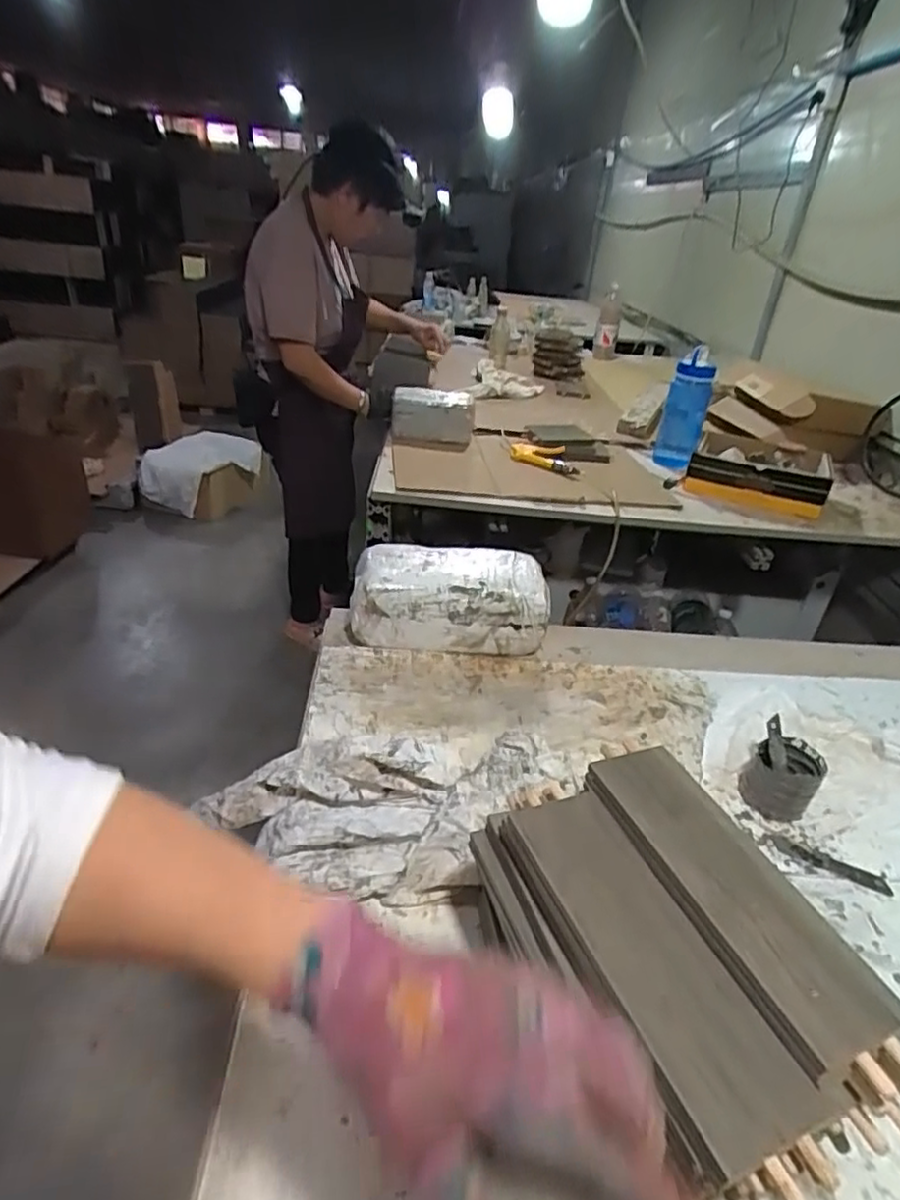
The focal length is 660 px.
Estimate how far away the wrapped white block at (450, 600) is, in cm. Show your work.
Edges: (350, 596), (550, 608)
True size ≈ 26.3 cm
Size in the image = sqrt((550 - 350)^2 + (608 - 596)^2) = 200 px
Distance from the camera = focal length * true size / size in the image = 660 * 26.3 / 200 = 86.8 cm
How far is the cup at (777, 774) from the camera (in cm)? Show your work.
Edges: (802, 740), (757, 812)
True size ≈ 8.5 cm
Size in the image = sqrt((802 - 757)^2 + (812 - 740)^2) = 85 px
Distance from the camera = focal length * true size / size in the image = 660 * 8.5 / 85 = 66.0 cm
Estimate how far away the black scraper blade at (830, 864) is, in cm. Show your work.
Edges: (768, 839), (891, 889)
True size ≈ 12.3 cm
Size in the image = sqrt((891 - 768)^2 + (889 - 839)^2) = 133 px
Distance from the camera = focal length * true size / size in the image = 660 * 12.3 / 133 = 61.0 cm
